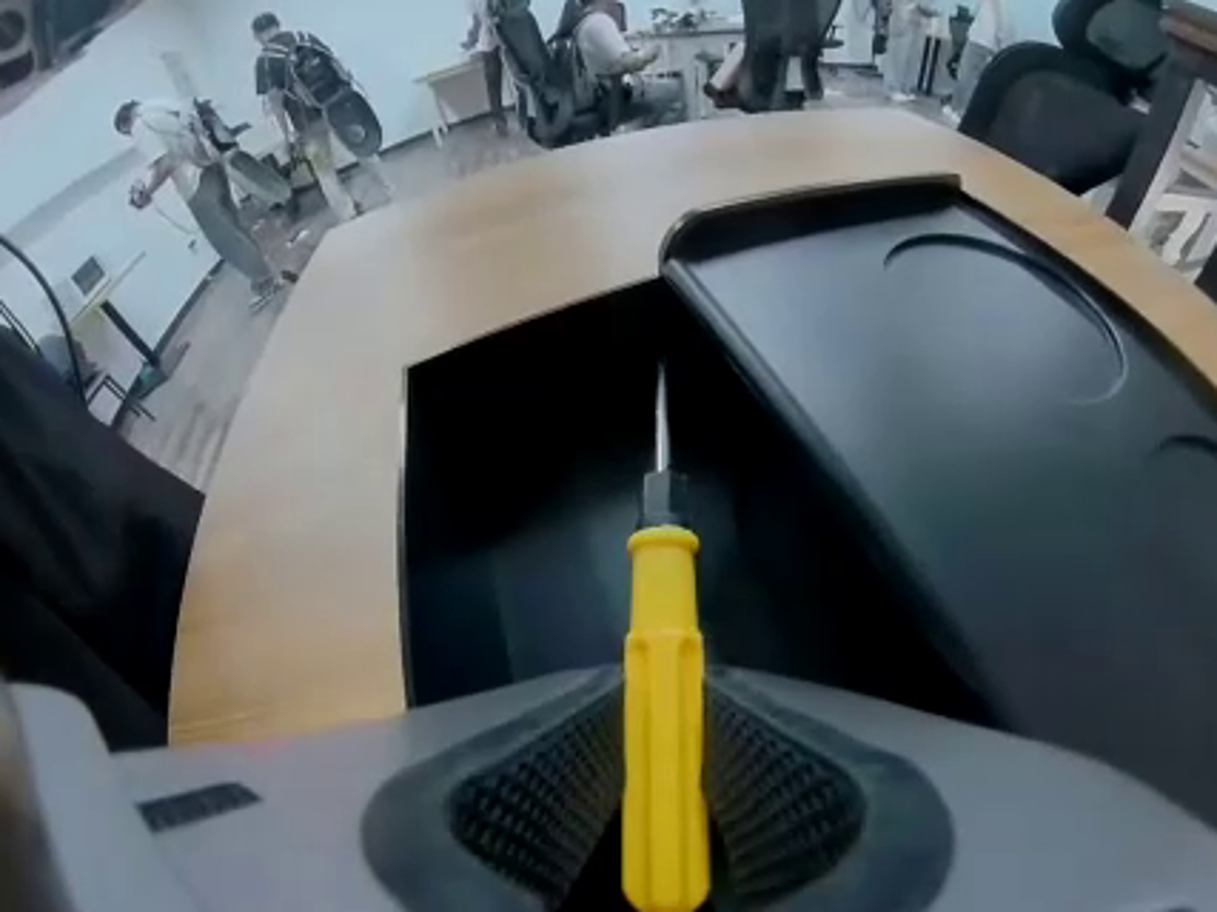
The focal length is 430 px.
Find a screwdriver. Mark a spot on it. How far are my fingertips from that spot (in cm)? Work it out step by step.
Where the fingertips would meet: pixel (632, 655), depth ≈ 10.7 cm
Screwdriver: pixel (662, 699), depth ≈ 10.3 cm
Forward = object depth − fingertip depth = 10.3 − 10.7 = -0.4 cm
Right of the fingertips ≈ 0.8 cm
Down from the fingertips ≈ 1.1 cm
Distance = √(forward² + right² + down²) = √((-0.4)² + 0.8² + 1.1²) = 1.4 cm
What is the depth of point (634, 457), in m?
0.177
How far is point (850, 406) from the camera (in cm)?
9.4
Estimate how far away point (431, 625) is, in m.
0.099
